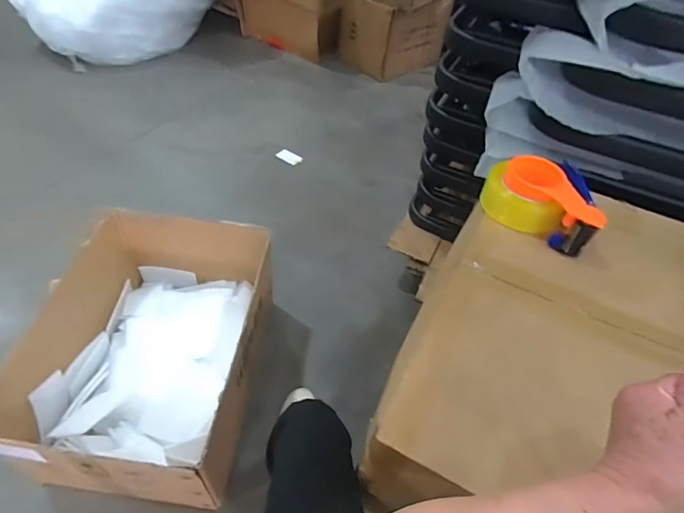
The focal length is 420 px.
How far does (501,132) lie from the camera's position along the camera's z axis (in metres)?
0.862

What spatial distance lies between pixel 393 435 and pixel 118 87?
7.454 ft

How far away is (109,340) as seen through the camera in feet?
3.075

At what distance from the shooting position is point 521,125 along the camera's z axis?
2.672 feet

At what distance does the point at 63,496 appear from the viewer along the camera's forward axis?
2.542 feet

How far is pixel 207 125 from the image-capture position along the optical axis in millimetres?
1831

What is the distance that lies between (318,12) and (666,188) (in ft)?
6.181

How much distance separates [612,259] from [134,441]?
85.4cm

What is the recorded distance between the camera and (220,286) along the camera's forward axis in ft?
3.512

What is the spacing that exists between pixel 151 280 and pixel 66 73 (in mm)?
1614

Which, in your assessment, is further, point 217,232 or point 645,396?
point 217,232

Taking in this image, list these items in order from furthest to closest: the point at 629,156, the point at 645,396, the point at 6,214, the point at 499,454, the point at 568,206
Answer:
1. the point at 6,214
2. the point at 629,156
3. the point at 568,206
4. the point at 499,454
5. the point at 645,396

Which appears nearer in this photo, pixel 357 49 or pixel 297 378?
pixel 297 378

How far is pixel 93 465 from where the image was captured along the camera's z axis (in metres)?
0.633

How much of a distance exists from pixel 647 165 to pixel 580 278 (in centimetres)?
27.8

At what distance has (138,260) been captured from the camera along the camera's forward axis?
3.560ft

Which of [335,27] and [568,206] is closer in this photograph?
[568,206]

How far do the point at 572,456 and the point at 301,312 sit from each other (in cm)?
85.6

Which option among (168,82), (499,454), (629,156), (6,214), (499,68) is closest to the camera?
(499,454)

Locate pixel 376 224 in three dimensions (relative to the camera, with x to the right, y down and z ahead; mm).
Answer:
(110, -101, 1367)

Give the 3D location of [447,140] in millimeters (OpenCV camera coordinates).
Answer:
(258, -284, 1062)

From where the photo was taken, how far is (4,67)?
6.744 ft

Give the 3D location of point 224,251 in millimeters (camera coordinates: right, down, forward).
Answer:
(-289, -12, 1022)
